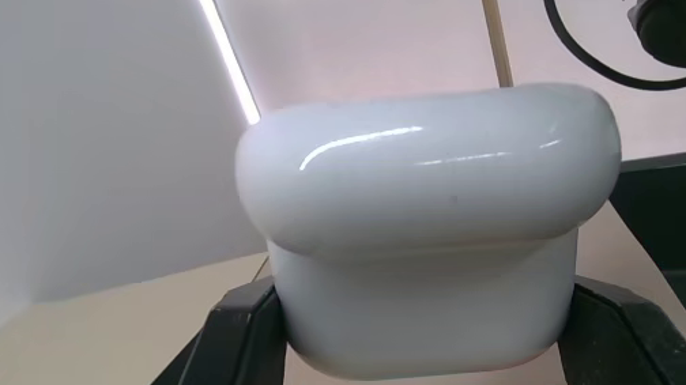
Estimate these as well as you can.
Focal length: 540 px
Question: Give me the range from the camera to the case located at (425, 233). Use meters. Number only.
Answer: 0.072

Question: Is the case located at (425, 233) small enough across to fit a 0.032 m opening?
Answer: No.

